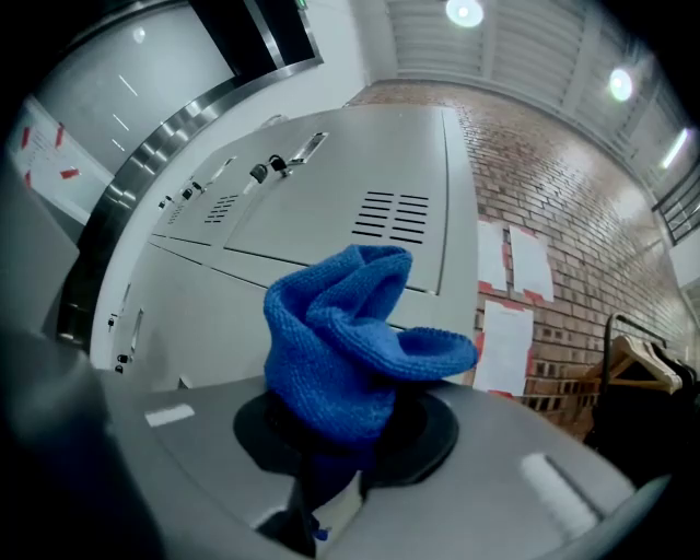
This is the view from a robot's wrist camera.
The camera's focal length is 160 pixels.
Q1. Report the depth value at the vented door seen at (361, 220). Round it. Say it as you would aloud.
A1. six inches

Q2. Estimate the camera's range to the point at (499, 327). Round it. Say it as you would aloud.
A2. seventeen inches

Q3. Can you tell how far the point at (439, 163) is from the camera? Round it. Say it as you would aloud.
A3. seven inches

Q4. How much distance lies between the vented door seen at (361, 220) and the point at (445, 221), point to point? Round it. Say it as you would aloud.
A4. three inches

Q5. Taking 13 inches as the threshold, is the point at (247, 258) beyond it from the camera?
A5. nope

